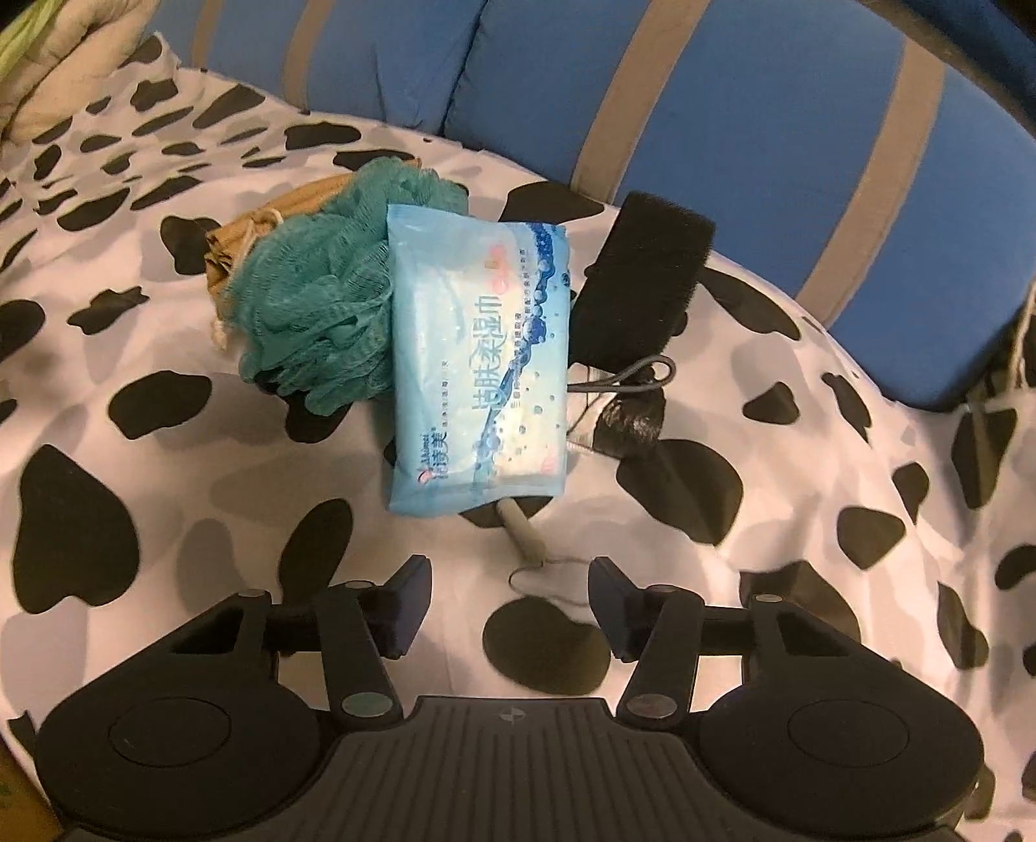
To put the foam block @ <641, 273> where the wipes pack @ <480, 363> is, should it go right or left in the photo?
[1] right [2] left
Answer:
2
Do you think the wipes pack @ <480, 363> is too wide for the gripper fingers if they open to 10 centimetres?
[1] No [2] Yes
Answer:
1
